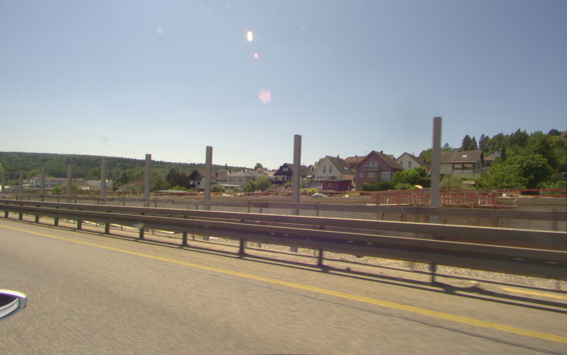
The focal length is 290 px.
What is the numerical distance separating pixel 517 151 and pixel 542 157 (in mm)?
19497

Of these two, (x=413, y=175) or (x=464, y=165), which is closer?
(x=413, y=175)

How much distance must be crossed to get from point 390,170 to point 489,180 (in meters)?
23.8

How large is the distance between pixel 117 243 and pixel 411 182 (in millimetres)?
69065

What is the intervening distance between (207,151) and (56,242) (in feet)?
24.1

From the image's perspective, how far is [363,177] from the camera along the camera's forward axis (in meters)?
79.5

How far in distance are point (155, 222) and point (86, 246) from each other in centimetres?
168

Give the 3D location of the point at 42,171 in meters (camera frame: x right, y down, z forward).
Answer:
(-20.57, -0.97, 24.77)

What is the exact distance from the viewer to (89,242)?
794 cm

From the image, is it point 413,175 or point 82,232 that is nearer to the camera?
point 82,232

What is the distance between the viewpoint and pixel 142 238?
337 inches

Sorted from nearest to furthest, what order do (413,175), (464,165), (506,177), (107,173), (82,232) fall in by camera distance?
(82,232)
(107,173)
(506,177)
(413,175)
(464,165)

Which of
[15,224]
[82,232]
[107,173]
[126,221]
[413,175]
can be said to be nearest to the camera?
[126,221]

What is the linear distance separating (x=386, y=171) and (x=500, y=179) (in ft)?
82.6

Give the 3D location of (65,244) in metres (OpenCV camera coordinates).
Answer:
(-5.80, 1.57, 7.69)

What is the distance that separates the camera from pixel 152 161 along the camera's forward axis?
17.2m

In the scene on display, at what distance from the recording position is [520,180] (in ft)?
181

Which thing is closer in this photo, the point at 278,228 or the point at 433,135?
the point at 278,228

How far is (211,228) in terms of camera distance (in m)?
6.91

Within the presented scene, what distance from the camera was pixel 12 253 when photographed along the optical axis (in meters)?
6.61

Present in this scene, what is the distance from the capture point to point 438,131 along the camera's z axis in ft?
29.2

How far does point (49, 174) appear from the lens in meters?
24.8

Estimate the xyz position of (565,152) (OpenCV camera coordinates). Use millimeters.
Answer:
(77213, -7944, 79493)
